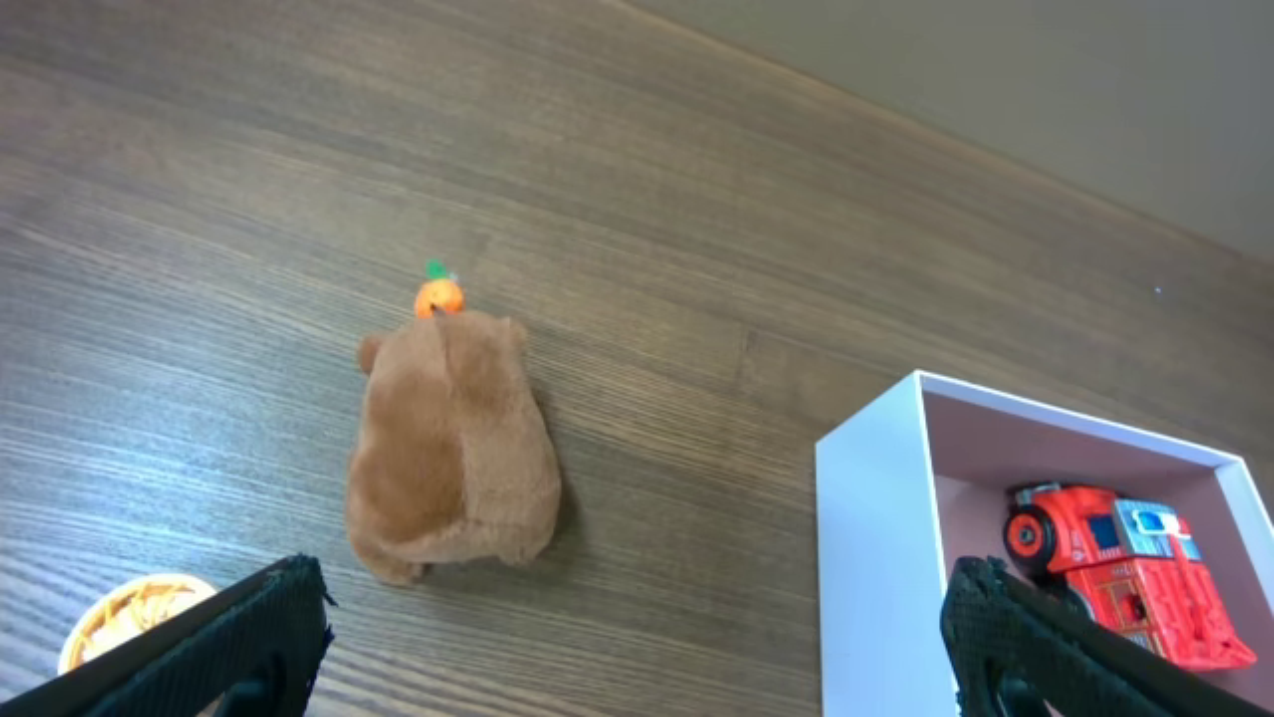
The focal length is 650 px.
[request] To check whether a tray fits between them, you run a ruler from the brown plush toy toward the red truck. Which way in the picture does it point, left or right?
[reply] right
[request] Suppose two copies of the red truck slid sideways at the same speed in opposite directions. Which way, right or left, is the one that exits the photo last going?
[reply] left
